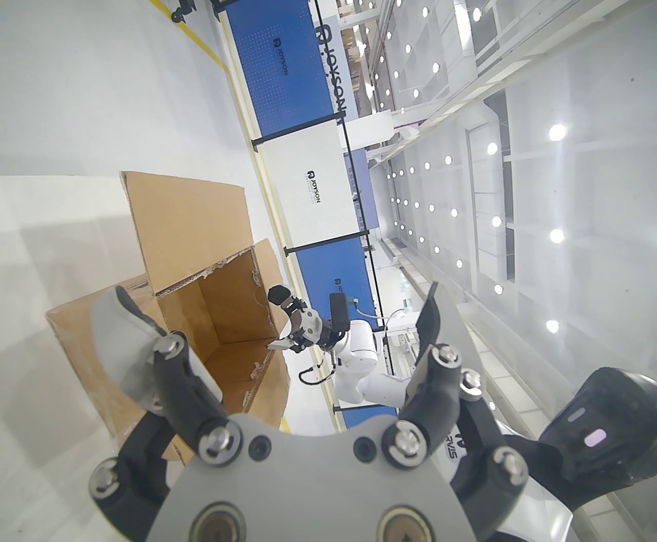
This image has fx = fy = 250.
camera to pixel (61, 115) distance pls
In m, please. 0.85 m
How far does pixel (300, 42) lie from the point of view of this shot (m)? 2.59 m
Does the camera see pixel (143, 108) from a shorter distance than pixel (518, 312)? Yep
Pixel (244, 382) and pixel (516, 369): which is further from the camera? Pixel (516, 369)
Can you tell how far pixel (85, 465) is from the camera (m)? 0.27 m
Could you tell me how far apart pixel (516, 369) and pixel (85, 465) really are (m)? 7.05 m
